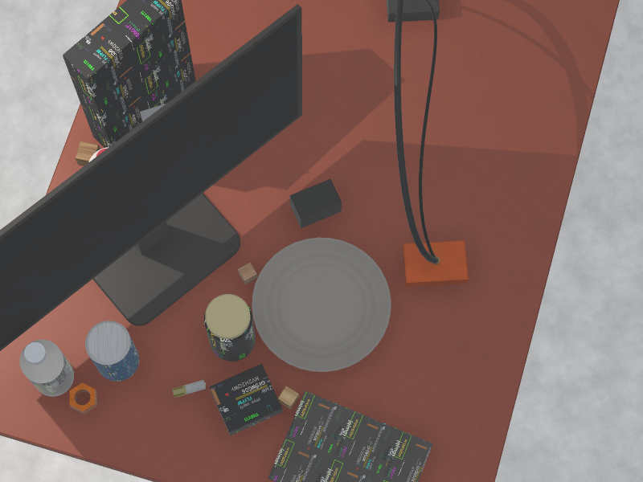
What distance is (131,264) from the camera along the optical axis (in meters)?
2.222

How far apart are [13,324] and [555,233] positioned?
851mm

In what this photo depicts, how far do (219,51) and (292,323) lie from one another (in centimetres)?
47.8

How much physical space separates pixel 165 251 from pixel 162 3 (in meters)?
0.408

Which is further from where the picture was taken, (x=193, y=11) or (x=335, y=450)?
(x=193, y=11)

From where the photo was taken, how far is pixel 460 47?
7.717 ft

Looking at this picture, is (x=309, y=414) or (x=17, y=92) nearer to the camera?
(x=309, y=414)

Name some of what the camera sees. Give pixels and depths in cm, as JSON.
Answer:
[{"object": "plate", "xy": [321, 304], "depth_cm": 221.2}, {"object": "jar", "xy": [230, 327], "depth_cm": 204.9}]

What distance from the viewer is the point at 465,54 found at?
2.349 m

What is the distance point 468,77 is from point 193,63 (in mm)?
452

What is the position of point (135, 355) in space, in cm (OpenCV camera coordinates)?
(-27.9, 17.2, 213.4)

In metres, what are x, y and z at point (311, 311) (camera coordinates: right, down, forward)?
(-0.016, 0.109, 2.208)

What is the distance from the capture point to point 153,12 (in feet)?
6.642

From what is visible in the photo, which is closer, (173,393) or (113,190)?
(113,190)

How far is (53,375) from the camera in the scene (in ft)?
6.766

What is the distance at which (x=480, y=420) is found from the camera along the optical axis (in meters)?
2.163

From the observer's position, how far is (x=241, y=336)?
2064 mm

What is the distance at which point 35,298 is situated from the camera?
2.015 metres
